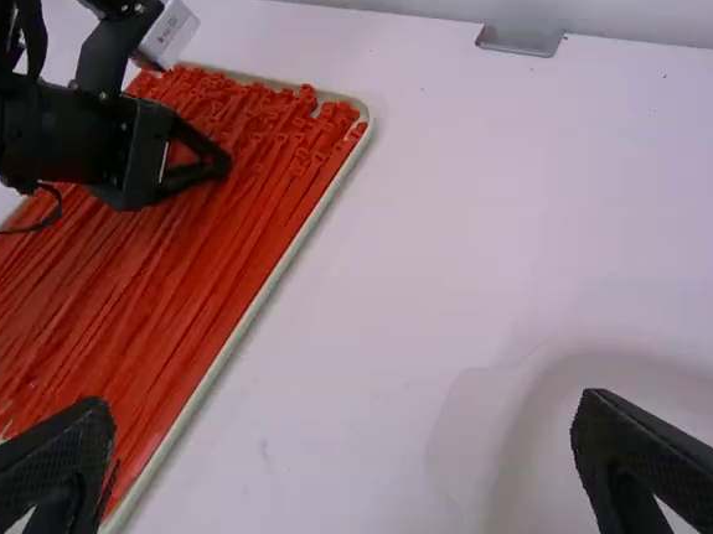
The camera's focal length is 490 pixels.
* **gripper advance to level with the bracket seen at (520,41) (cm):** 36
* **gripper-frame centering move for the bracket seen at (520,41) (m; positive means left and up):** (-0.15, 0.05)
